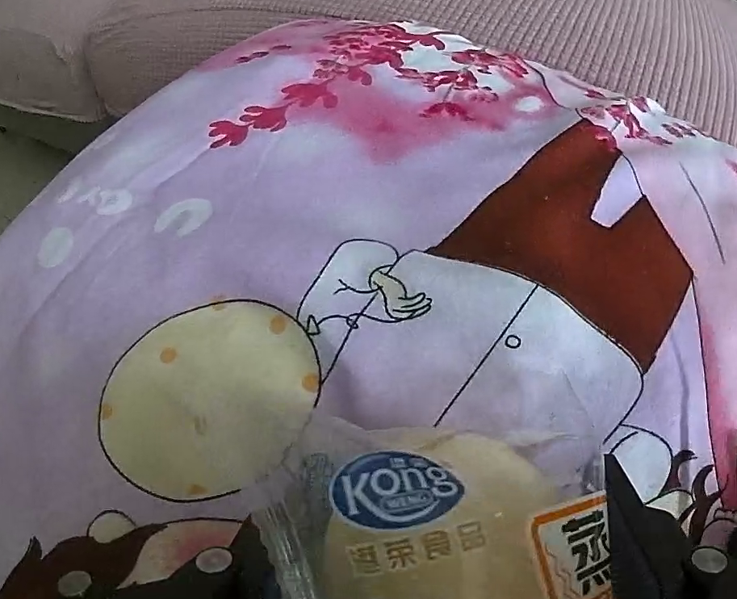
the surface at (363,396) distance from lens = 13 centimetres
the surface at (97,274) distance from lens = 16 centimetres
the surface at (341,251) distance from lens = 16 centimetres
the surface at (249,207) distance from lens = 17 centimetres
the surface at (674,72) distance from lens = 28 centimetres
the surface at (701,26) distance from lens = 35 centimetres
